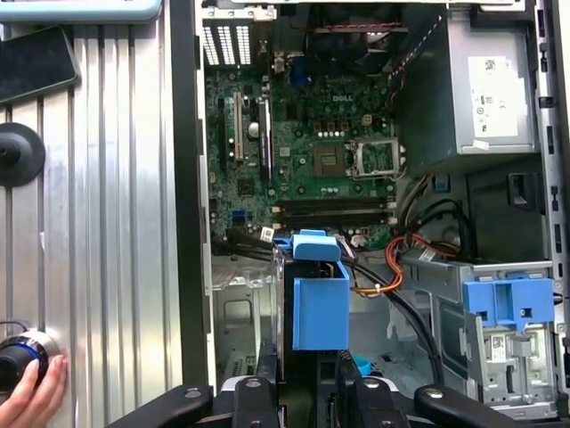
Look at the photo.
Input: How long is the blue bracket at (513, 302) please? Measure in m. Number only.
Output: 0.082
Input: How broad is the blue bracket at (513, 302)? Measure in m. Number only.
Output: 0.044
